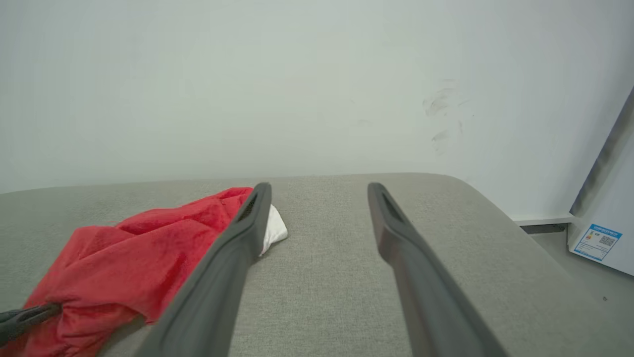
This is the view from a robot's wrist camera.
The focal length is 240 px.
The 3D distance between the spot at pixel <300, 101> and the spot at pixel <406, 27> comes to 11.5 in.
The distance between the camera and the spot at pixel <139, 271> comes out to 9.0 in.
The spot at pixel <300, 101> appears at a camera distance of 23.8 in.
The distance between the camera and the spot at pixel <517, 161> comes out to 27.0 in.
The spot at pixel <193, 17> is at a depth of 20.4 in.
